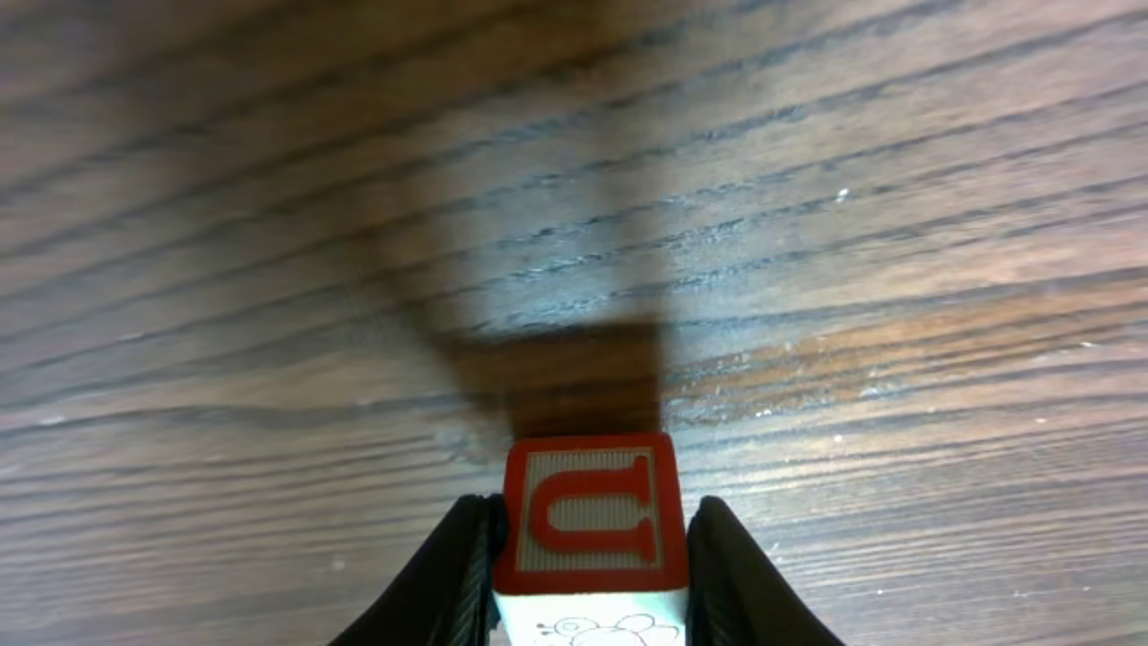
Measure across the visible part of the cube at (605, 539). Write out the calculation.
True size ≈ 2.7 cm
Endpoints: (508, 539), (684, 539)
Size in the image = 684 − 508 = 176 px
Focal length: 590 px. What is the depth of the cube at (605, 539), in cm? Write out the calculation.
Distance from the camera = focal length × true size / size in the image = 590 × 2.7 / 176 = 9.1 cm
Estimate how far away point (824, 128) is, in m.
0.07
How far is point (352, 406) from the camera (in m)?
0.10
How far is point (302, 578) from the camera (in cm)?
14.0
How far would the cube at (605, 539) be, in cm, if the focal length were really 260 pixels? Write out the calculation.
Distance from the camera = focal length × true size / size in the image = 260 × 2.7 / 176 = 4.0 cm
